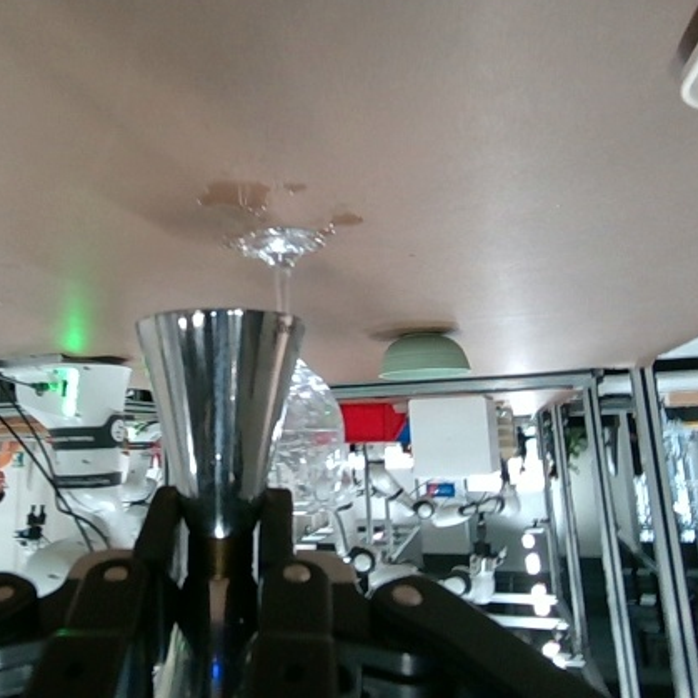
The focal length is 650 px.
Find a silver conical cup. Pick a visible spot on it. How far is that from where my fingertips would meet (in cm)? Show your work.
Where the fingertips would meet: pixel (221, 549), depth: about 16.4 cm
Silver conical cup: pixel (220, 363), depth: about 14.2 cm
Ahead = object depth - fingertip depth = 14.2 - 16.4 = -2.2 cm
Right of the fingertips: about 0.1 cm
Down from the fingertips: about -4.9 cm
Total distance = sqrt(ahead^2 + right^2 + down^2) = sqrt((-2.2)^2 + 0.1^2 + (-4.9)^2) = 5.4 cm
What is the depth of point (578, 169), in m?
0.37
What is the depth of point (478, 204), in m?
0.42
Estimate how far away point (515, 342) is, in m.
1.08
